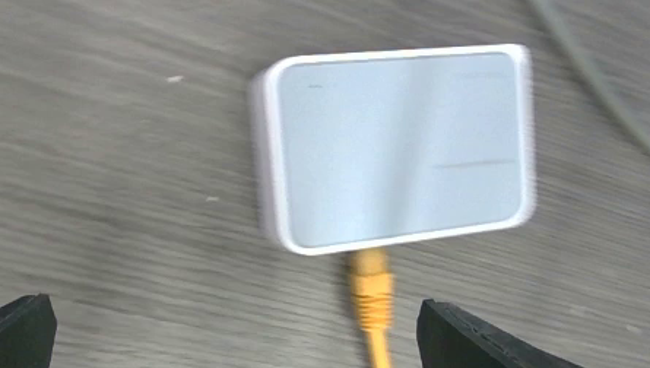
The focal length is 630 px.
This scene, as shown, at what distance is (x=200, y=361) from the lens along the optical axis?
233mm

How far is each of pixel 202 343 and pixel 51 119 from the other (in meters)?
0.10

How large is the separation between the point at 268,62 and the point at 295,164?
0.04 metres

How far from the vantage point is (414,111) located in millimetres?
237

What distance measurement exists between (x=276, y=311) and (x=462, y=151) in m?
0.09

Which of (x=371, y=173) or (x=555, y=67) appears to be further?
(x=555, y=67)

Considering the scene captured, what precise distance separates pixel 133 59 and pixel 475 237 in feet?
0.51

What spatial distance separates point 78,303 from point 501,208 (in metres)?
0.16

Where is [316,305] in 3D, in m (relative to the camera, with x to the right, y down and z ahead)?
(-0.004, 0.049, 0.250)

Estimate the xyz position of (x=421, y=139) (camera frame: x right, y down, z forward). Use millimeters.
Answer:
(34, -16, 239)

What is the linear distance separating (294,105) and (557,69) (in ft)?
0.43

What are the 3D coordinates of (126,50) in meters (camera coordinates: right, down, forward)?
(-0.071, -0.047, 0.221)

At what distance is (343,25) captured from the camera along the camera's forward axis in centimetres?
25.1

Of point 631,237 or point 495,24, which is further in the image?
point 631,237

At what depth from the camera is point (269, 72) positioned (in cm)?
21.7

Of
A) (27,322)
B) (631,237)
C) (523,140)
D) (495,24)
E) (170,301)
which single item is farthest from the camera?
(631,237)

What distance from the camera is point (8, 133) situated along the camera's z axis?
206 mm

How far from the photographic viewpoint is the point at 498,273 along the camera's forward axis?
280mm

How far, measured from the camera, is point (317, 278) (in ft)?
0.82

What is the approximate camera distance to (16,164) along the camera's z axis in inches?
8.17

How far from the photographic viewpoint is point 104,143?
0.717 feet

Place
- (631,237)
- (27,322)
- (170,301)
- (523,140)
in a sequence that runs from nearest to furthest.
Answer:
1. (27,322)
2. (170,301)
3. (523,140)
4. (631,237)

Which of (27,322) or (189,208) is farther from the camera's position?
(189,208)
